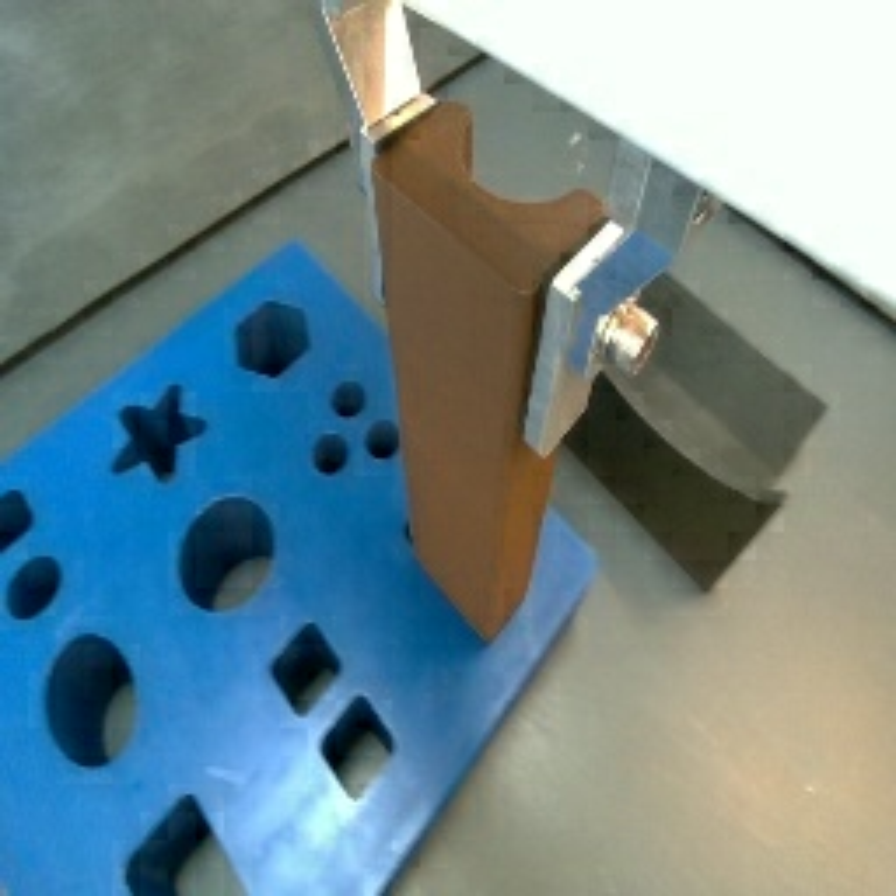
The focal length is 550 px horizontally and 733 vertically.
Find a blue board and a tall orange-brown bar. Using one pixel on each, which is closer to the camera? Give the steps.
Blue board: pixel (260, 435), depth ≈ 27.6 cm
Tall orange-brown bar: pixel (467, 271), depth ≈ 12.2 cm
Depths: 12.2 < 27.6
Answer: tall orange-brown bar
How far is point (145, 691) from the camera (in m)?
0.22
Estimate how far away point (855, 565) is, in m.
0.31
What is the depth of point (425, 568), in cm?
24.5
